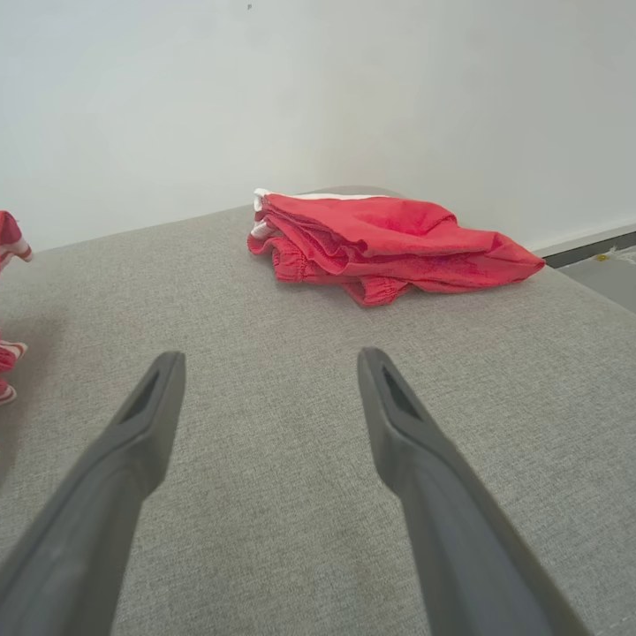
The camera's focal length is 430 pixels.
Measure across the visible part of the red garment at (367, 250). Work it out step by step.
True size ≈ 22.0 cm
Endpoints: (248, 244), (542, 260)
Apparent size = sqrt((542 - 248)^2 + (260 - 244)^2) = 294 px
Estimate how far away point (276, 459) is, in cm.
20.9
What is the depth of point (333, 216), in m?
0.294
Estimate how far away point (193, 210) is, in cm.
64.8
